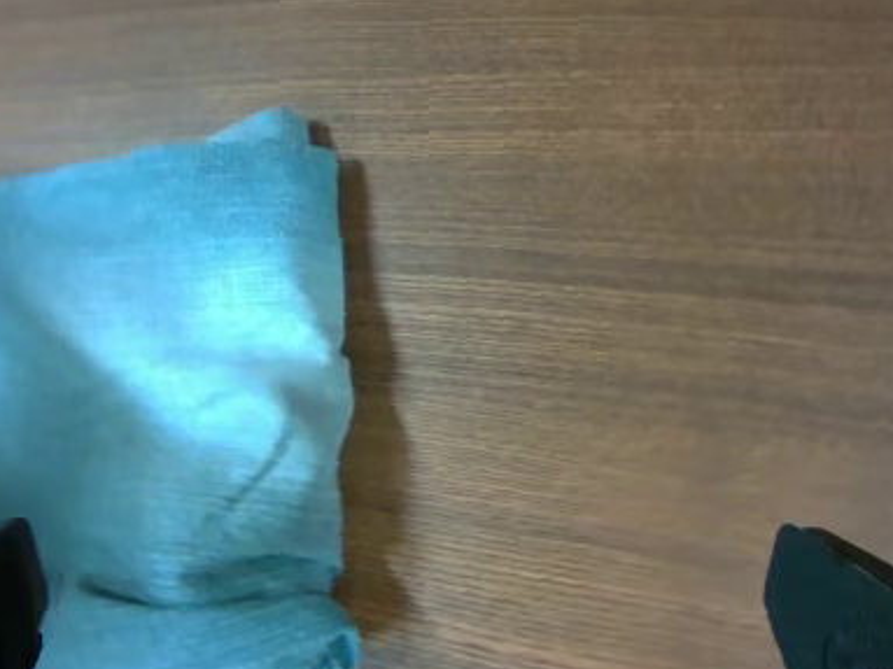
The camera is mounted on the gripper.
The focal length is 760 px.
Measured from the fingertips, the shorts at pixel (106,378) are 26 centimetres away.
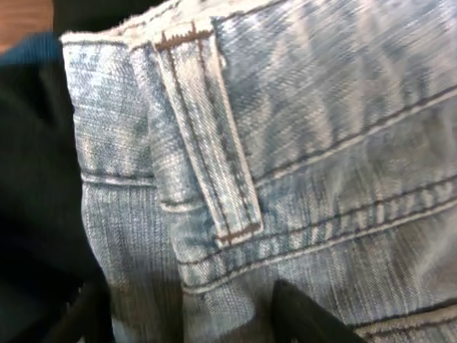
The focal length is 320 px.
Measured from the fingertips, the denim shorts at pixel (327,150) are 6 centimetres away.
